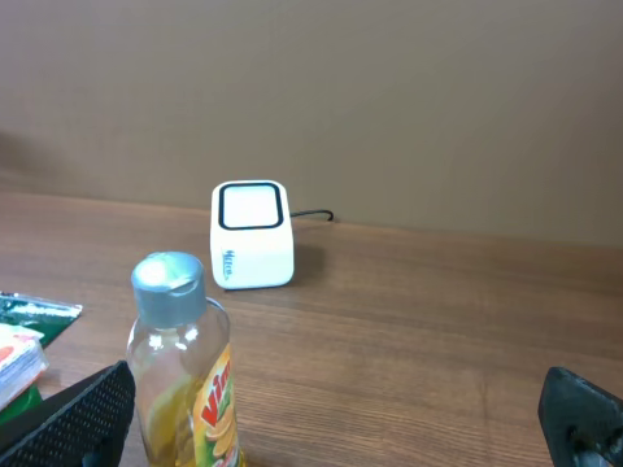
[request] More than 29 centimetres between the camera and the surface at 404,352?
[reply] Yes
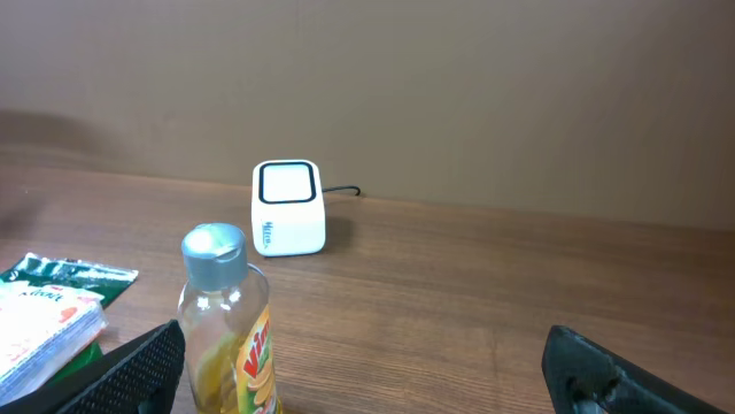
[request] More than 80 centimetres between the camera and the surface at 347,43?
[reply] No
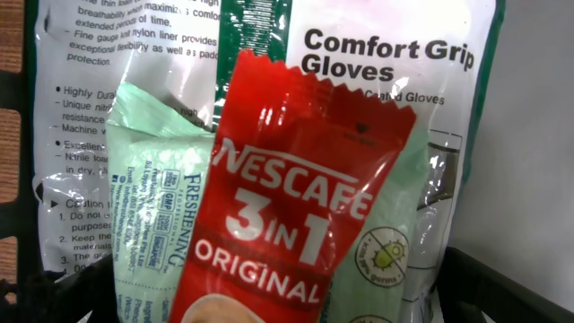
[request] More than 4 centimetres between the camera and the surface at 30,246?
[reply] Yes
